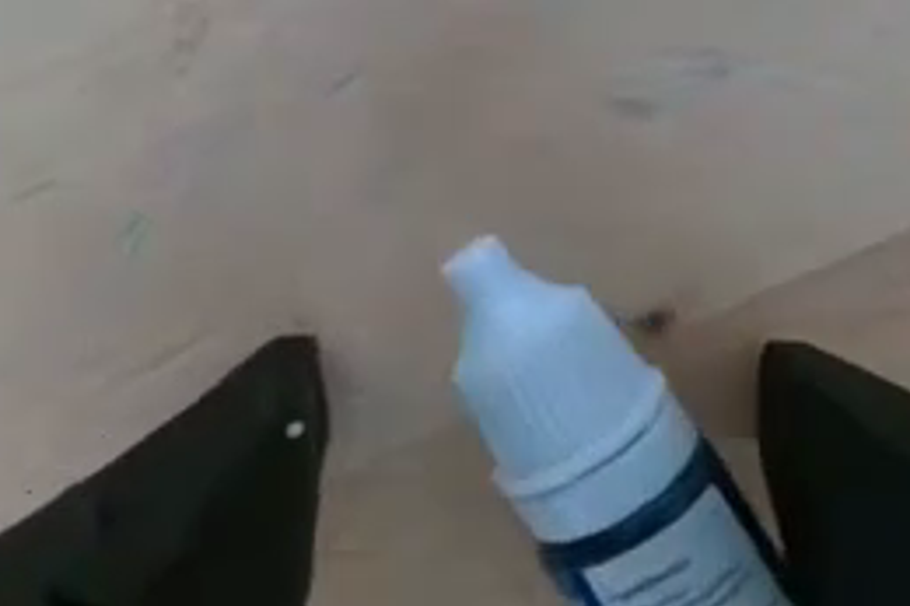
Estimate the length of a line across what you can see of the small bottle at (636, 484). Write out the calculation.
Real size ~ 1.5 cm
Edge pixels: (539, 542), (704, 444)
Size in the image = sqrt((704 - 539)**2 + (542 - 444)**2) = 192 px
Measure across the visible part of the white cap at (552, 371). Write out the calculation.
Real size ~ 1.3 cm
Edge pixels: (473, 420), (617, 333)
Size in the image = sqrt((617 - 473)**2 + (420 - 333)**2) = 168 px
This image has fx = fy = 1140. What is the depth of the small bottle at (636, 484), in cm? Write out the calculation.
Distance from the camera = focal length * real size / size in the image = 1140 * 1.5 / 192 = 8.9 cm
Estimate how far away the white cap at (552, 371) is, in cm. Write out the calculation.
Distance from the camera = focal length * real size / size in the image = 1140 * 1.3 / 168 = 8.8 cm
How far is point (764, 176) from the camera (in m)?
0.10
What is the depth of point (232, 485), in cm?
7.6
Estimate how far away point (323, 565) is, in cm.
9.5
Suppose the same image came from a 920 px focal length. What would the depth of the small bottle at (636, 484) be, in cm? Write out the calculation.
Distance from the camera = focal length * real size / size in the image = 920 * 1.5 / 192 = 7.2 cm
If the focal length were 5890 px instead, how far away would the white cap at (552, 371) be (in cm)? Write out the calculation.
Distance from the camera = focal length * real size / size in the image = 5890 * 1.3 / 168 = 45.6 cm
